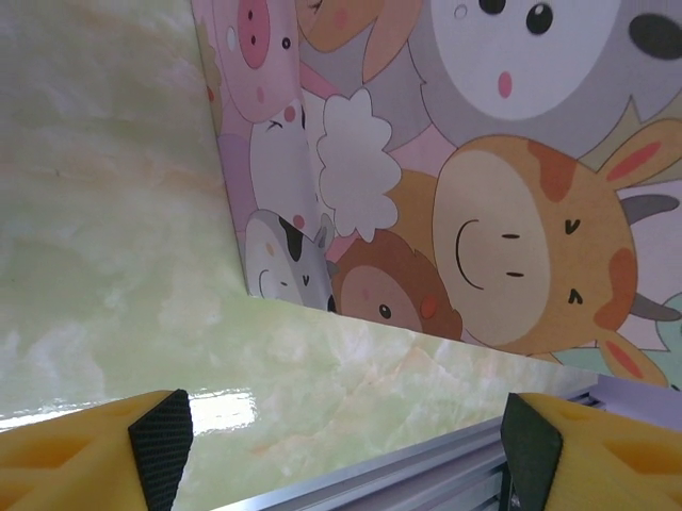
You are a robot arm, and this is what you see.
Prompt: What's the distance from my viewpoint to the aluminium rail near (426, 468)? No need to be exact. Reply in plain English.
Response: The camera sees the aluminium rail near (426, 468) at a depth of 33 centimetres.

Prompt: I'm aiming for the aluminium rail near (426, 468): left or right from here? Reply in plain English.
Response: To center on the aluminium rail near (426, 468), the arm must translate right.

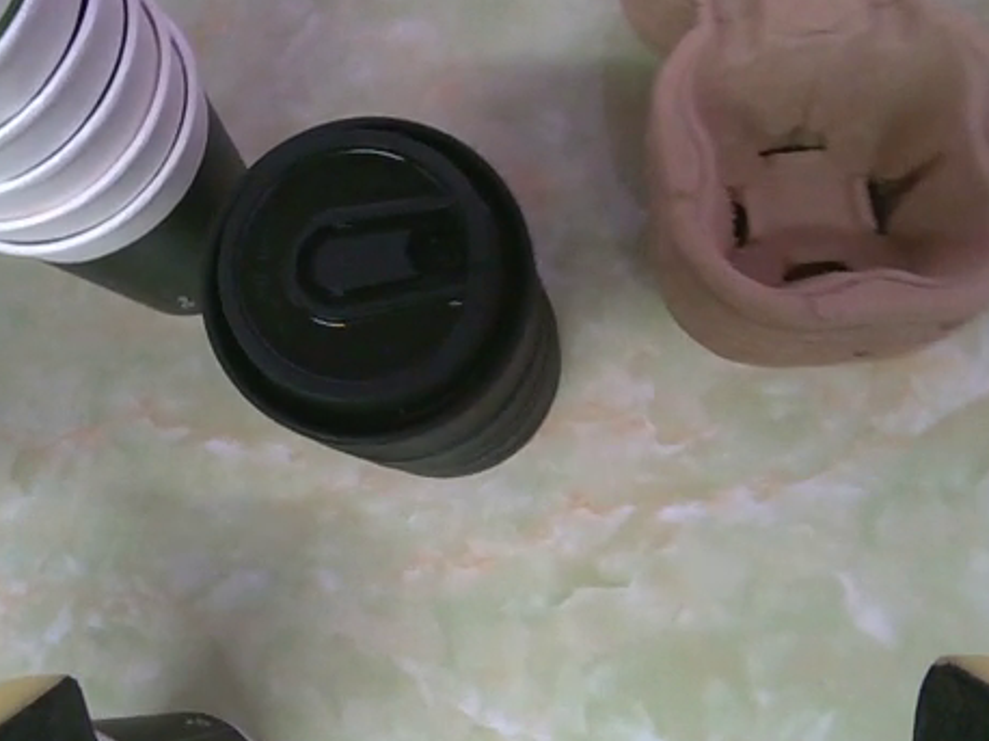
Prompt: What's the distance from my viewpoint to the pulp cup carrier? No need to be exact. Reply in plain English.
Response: The camera sees the pulp cup carrier at a depth of 29 centimetres.

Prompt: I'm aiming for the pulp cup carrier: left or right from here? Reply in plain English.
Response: To center on the pulp cup carrier, the arm must translate right.

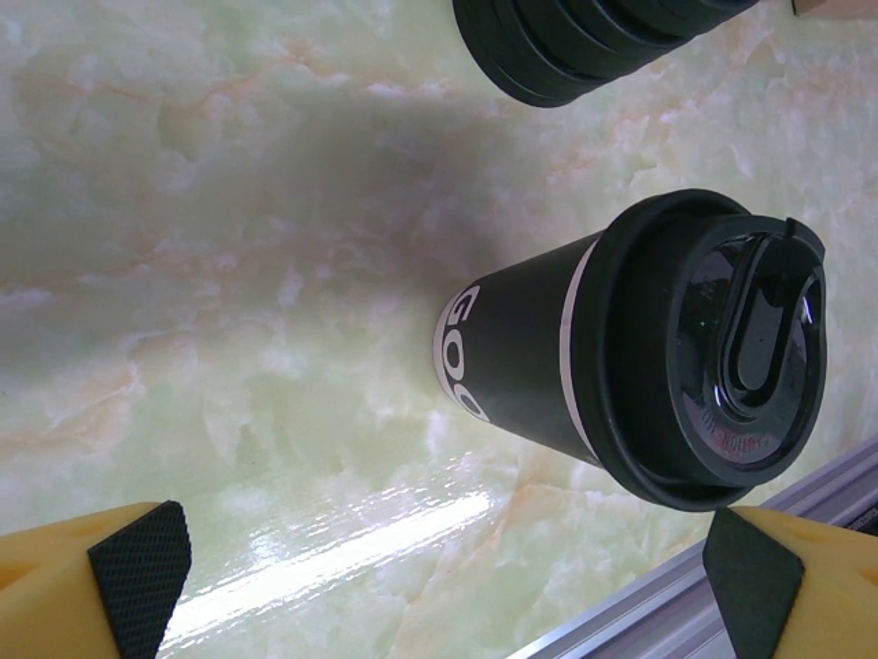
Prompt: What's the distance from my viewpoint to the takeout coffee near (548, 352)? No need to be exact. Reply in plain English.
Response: The camera sees the takeout coffee near (548, 352) at a depth of 15 centimetres.

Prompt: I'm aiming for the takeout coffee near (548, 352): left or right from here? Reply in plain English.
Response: To center on the takeout coffee near (548, 352), the arm must translate right.

